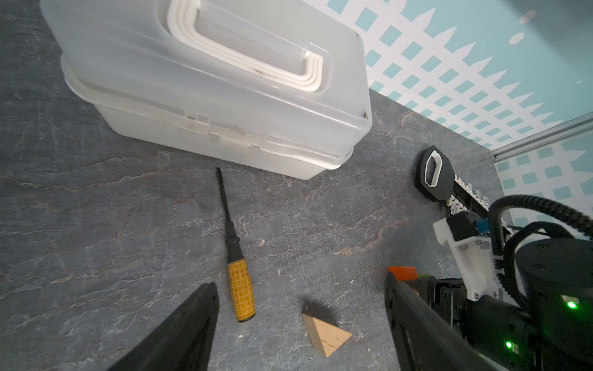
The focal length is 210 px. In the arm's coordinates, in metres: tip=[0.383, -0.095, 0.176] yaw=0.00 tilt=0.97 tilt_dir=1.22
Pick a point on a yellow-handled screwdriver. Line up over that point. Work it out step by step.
Yellow-handled screwdriver: pixel (240, 289)
Going straight down, the gripper lands at: (237, 287)
Offset right in the image ≈ 0.003 m
Offset up in the image ≈ -0.001 m
Image right, in the arm's axes = (cos(yaw), sin(yaw)) = (cos(0.00), sin(0.00)) = (1.000, 0.000)
Image up, in the arm's axes = (-sin(yaw), cos(yaw)) = (0.000, 1.000)
Move = offset right × image right + offset up × image up = 0.003 × (1.000, 0.000) + (-0.001) × (0.000, 1.000) = (0.003, -0.001) m
Goal = tip + move = (0.383, -0.095) + (0.003, -0.001) = (0.386, -0.096) m
Length of the move = √(0.003² + (-0.001)²) = 0.003 m
Already lined up (within 0.02 m)? 0.003 < 0.02, so yes
